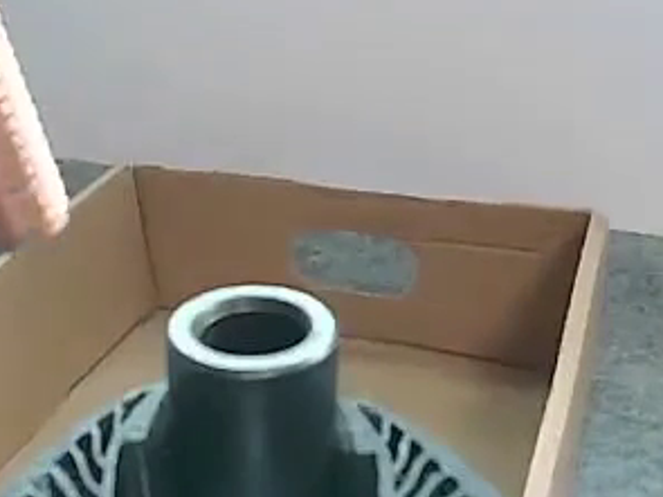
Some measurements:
<question>How far is the surface at (313, 106) from me, looking through this camera?</question>
<answer>48.1cm</answer>
<question>If I'm looking through this camera, how far away is the surface at (439, 151)?</question>
<answer>46.7cm</answer>
<question>At what distance from the camera does the dark sleeve near (250, 444) appear?</question>
<answer>10.8cm</answer>
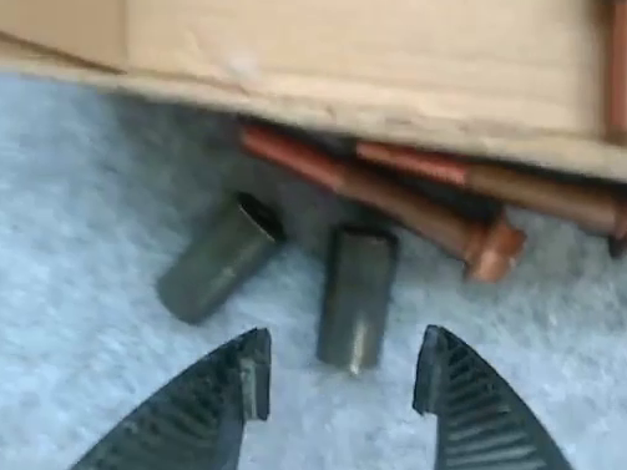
<question>How far is the surface at (274, 230) from me, looking through this camera?</question>
<answer>15.7cm</answer>
<question>If I'm looking through this camera, how far away is the loose sleeve near (355, 297)?</question>
<answer>15.2cm</answer>
<question>At what distance from the camera does the cardboard box near (312, 33) appear?</question>
<answer>14.5cm</answer>
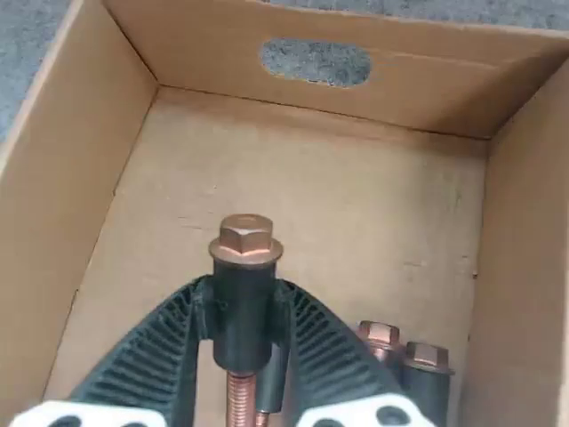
<question>How far is the copper bolt near (246, 238) from me, looking through this camera?</question>
<answer>11.1cm</answer>
<question>If I'm looking through this camera, how far away is the black sleeve near (241, 325)?</question>
<answer>11.8cm</answer>
<question>At what distance from the camera does the surface at (391, 89) appear?</question>
<answer>19.0cm</answer>
